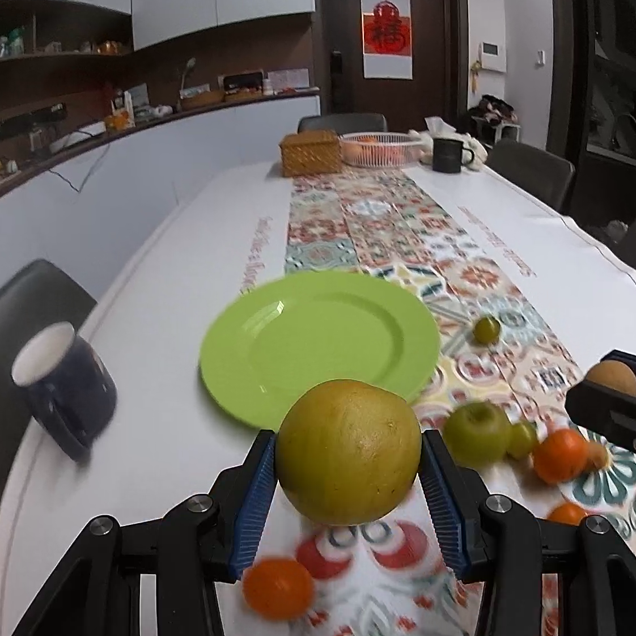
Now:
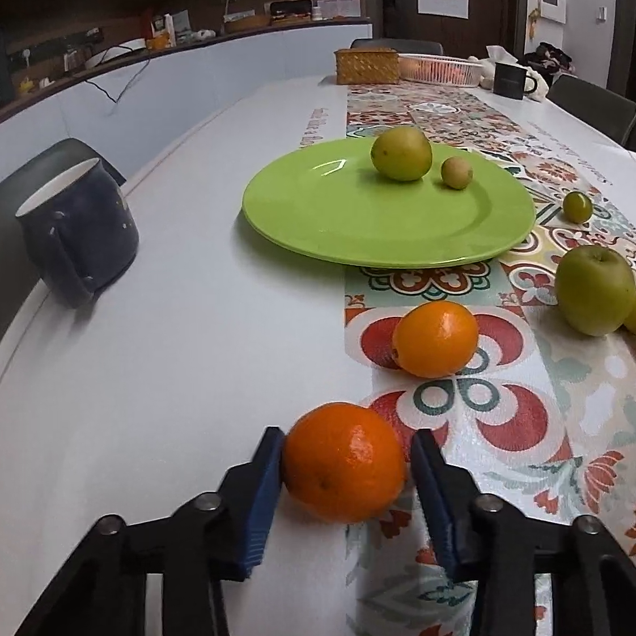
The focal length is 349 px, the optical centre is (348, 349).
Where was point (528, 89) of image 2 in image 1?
[466, 160]
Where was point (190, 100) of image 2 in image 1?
[149, 182]
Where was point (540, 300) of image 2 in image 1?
hidden
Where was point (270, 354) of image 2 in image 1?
hidden
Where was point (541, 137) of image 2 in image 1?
[471, 228]
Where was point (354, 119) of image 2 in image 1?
[294, 236]
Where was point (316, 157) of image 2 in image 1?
[257, 303]
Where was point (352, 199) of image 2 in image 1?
[285, 355]
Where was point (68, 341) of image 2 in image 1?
[74, 485]
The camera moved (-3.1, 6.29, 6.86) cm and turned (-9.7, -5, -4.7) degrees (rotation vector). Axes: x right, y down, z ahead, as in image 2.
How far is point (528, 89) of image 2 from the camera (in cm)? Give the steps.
Same point in image 1: (466, 160)
Lens distortion: too large to triangulate
Depth by eye ≈ 64.9 cm
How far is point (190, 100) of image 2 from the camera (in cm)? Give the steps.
Same point in image 1: (149, 182)
Lens distortion: too large to triangulate
Depth by eye ≈ 120.2 cm
